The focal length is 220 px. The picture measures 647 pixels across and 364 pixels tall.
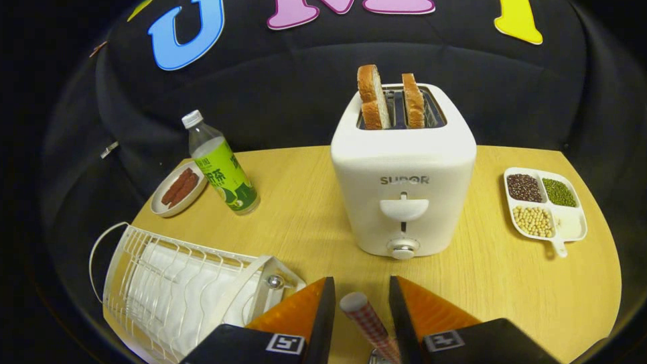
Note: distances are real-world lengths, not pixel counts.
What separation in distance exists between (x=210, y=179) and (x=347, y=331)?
1.009 feet

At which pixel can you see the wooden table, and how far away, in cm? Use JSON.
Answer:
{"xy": [504, 277], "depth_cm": 16.8}

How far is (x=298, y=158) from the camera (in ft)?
1.623

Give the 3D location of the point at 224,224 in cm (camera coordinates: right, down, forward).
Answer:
(-19.1, 8.6, 37.8)

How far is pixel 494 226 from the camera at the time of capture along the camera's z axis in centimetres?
22.8

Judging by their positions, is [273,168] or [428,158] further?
[273,168]

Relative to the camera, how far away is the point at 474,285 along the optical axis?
6.98 inches

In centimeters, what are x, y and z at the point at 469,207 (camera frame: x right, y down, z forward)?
(21.2, 4.1, 26.8)

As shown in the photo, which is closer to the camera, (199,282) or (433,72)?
(199,282)

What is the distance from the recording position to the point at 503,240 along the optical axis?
205 mm

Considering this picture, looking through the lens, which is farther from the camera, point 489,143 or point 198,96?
point 198,96

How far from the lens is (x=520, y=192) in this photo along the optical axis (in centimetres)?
23.2

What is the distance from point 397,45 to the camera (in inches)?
14.11

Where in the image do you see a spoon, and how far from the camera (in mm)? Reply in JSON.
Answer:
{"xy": [370, 324], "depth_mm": 88}

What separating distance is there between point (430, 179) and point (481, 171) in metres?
0.264

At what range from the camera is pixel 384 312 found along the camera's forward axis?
191 millimetres

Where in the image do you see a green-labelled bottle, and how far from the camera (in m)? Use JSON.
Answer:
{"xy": [222, 167], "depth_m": 0.314}

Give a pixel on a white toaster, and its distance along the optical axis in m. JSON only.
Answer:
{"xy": [403, 184], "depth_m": 0.153}

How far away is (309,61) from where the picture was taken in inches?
16.67

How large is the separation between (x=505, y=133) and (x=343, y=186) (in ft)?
1.845

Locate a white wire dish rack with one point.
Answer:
(155, 284)

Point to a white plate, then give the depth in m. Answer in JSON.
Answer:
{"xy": [189, 197], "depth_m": 0.439}

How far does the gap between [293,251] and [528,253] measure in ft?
1.072
